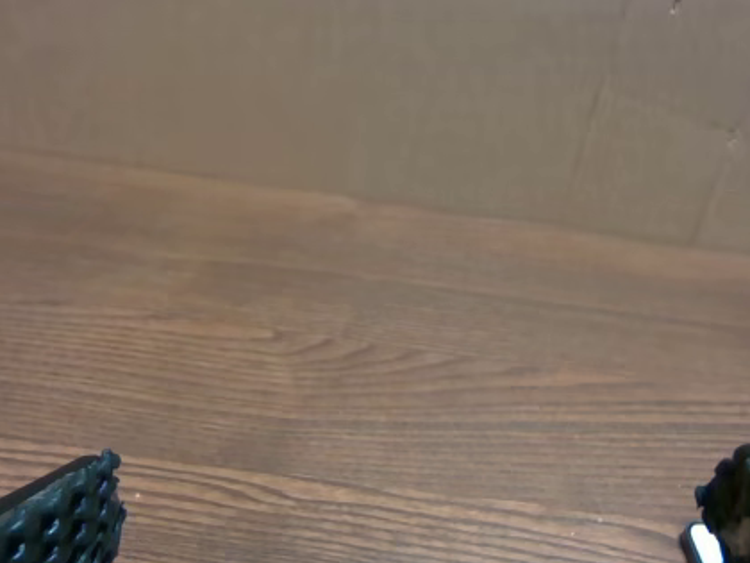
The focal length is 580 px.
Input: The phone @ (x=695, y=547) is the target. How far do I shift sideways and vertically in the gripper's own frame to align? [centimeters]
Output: right 15.0, down 17.5
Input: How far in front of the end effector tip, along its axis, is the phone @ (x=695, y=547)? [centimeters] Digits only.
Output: 13.1
